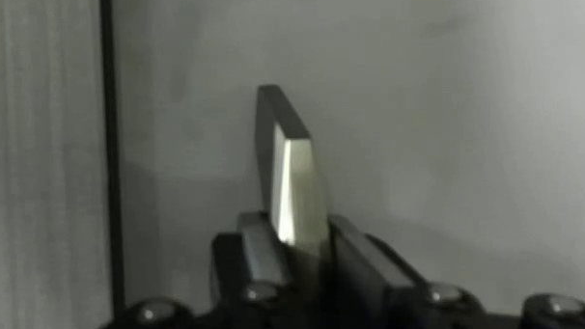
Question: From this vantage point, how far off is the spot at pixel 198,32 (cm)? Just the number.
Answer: 17.8

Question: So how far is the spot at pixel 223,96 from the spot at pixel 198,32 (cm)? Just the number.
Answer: 1.8

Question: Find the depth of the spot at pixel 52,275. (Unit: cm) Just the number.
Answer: 13.9

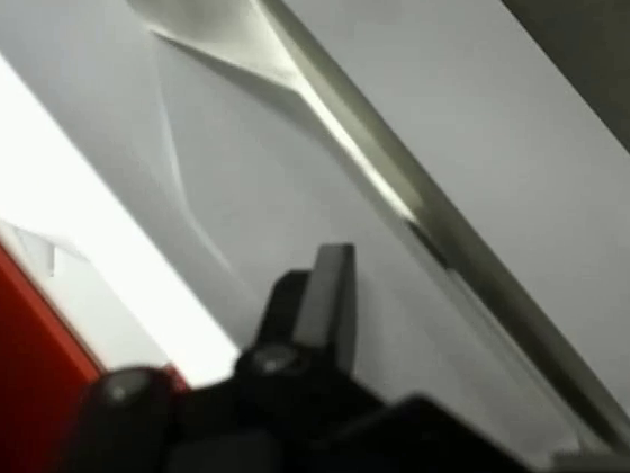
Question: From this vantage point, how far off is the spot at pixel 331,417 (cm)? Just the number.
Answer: 10.6

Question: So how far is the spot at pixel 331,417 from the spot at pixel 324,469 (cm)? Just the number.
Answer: 0.7

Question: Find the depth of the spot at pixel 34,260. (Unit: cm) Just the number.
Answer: 41.5

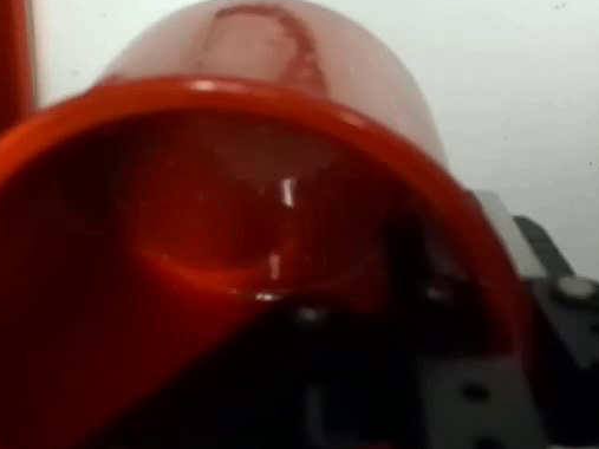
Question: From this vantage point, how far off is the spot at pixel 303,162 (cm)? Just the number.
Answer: 20.5

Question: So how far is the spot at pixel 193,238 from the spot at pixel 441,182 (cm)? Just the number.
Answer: 9.6

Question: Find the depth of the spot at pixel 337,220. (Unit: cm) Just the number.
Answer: 20.4

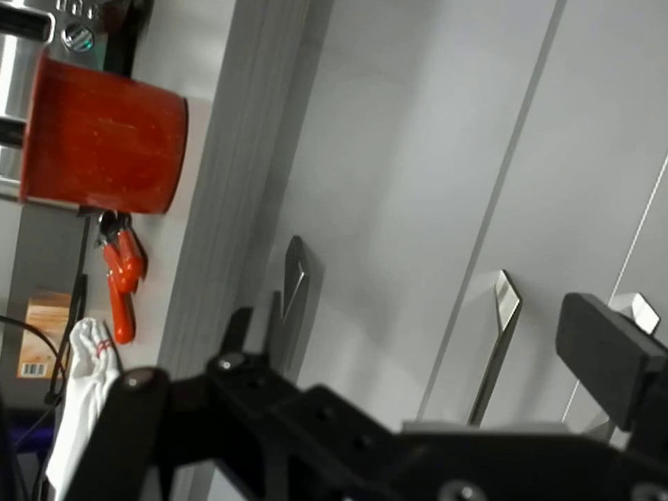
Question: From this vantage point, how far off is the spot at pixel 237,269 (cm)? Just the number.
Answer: 29.3

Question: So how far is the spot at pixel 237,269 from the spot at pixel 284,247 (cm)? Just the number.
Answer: 4.1

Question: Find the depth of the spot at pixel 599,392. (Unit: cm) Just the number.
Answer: 14.1

